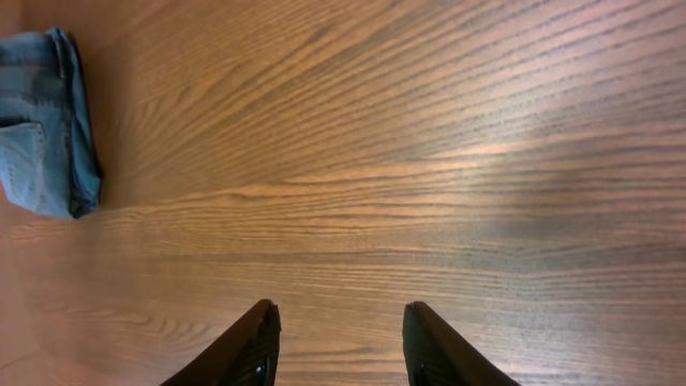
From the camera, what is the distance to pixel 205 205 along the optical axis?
1.313 feet

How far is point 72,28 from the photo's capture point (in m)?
0.481

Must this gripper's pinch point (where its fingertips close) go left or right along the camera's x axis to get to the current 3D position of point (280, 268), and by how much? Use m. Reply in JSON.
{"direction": "left", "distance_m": 0.061}

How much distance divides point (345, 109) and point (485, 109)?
109mm

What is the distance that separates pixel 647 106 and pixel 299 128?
9.62 inches

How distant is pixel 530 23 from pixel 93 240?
63.8 cm

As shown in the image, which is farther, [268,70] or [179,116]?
[179,116]

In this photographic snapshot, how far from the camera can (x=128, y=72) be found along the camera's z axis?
1.419 feet

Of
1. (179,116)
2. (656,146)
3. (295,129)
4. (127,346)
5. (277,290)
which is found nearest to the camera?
(656,146)

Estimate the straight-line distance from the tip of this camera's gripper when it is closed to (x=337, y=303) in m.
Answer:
0.245

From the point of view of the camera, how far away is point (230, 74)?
1.140 feet

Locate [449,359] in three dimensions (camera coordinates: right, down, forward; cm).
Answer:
(1.9, 3.0, 6.1)

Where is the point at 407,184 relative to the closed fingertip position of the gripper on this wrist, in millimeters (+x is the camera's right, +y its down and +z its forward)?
(54, -40, 180)

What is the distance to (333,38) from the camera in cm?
28.5

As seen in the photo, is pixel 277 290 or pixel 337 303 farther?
pixel 277 290

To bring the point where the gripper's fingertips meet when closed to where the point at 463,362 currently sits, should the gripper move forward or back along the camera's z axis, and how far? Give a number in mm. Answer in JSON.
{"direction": "back", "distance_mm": 35}

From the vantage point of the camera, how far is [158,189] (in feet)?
1.445

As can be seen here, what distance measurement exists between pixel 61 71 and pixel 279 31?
1.137 feet

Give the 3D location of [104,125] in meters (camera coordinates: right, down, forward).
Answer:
(-0.327, -0.091, 0.479)

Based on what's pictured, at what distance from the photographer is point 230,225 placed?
0.384 meters

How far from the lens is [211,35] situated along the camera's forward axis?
35.2 cm

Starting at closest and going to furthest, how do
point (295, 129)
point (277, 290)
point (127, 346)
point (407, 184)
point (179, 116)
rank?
point (407, 184) < point (295, 129) < point (277, 290) < point (179, 116) < point (127, 346)

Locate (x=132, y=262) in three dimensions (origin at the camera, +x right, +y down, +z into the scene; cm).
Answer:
(-30.2, 10.3, 50.3)

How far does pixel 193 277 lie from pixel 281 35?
0.306 meters

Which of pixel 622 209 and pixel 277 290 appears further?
pixel 277 290

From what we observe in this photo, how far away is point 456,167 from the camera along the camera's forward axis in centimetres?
25.4

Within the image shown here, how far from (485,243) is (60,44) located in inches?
22.64
